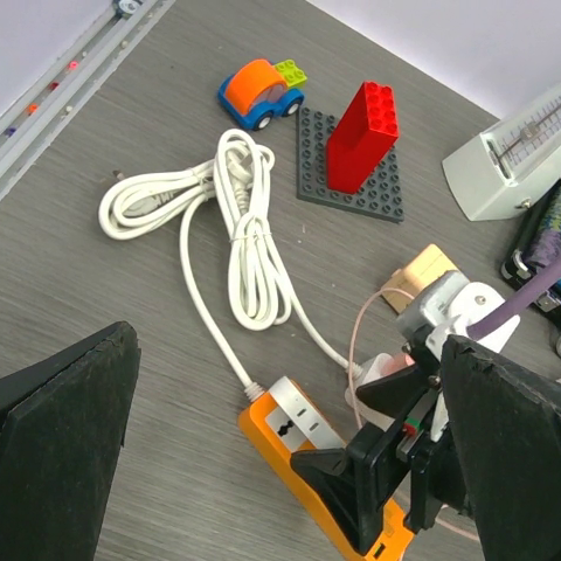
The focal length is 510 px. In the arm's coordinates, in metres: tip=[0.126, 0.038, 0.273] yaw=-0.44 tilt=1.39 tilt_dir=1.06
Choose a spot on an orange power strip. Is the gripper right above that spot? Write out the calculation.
Orange power strip: pixel (261, 417)
Where the gripper would land: (155, 473)
Offset right in the image ≈ 0.070 m
Offset up in the image ≈ 0.041 m
Image right, in the arm's axes = (cos(yaw), sin(yaw)) = (cos(-0.44), sin(-0.44)) = (0.905, -0.426)
Image up, in the arm's axes = (-sin(yaw), cos(yaw)) = (0.426, 0.905)
Move = offset right · image right + offset up · image up = 0.070 · (0.905, -0.426) + 0.041 · (0.426, 0.905) = (0.081, 0.007) m
New position = tip + move = (0.126, 0.038) + (0.081, 0.007) = (0.207, 0.045) m
Length of the move = √(0.081² + 0.007²) = 0.081 m
Lined up (within 0.02 m)? 0.081 ≥ 0.02, so no
